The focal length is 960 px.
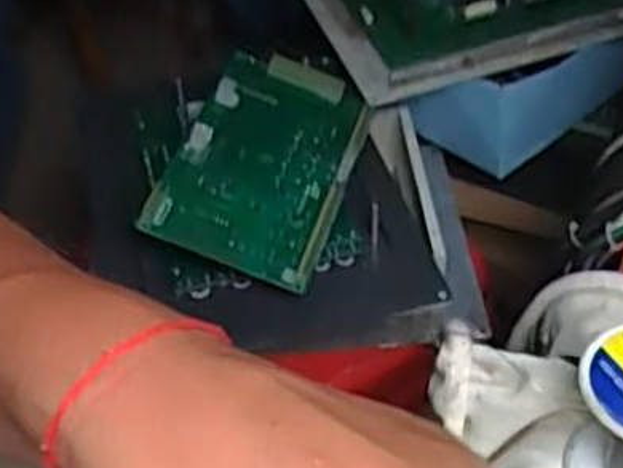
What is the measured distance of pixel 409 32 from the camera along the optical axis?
82.0 centimetres

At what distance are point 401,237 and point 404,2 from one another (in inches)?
9.44

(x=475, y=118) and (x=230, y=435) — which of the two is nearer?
(x=230, y=435)

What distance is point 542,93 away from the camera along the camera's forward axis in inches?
31.41

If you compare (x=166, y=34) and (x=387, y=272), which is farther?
(x=166, y=34)

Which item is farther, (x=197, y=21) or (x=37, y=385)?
(x=197, y=21)

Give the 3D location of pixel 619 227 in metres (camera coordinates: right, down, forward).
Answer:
(0.173, -0.004, 0.534)

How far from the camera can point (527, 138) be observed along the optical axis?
2.760 ft

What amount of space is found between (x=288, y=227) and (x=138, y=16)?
1.213m

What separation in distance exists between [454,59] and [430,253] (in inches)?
7.21

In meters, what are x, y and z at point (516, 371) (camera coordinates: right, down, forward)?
(0.094, 0.063, 0.437)

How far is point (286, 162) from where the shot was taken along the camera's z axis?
698 millimetres

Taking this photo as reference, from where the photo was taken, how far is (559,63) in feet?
2.554

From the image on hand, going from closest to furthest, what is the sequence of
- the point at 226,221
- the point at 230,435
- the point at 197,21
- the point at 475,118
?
the point at 230,435
the point at 226,221
the point at 475,118
the point at 197,21

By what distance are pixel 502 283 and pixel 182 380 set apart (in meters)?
0.759

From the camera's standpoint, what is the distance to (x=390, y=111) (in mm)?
789

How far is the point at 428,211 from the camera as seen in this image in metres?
0.736

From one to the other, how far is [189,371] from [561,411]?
252 millimetres

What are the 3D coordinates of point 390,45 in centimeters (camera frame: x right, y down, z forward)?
(6.7, -15.9, 80.9)

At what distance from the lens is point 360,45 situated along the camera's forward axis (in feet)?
2.677

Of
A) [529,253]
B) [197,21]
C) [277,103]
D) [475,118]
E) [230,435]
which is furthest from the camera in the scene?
[197,21]

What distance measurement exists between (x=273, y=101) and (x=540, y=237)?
29.2cm

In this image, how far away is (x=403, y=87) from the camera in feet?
2.529
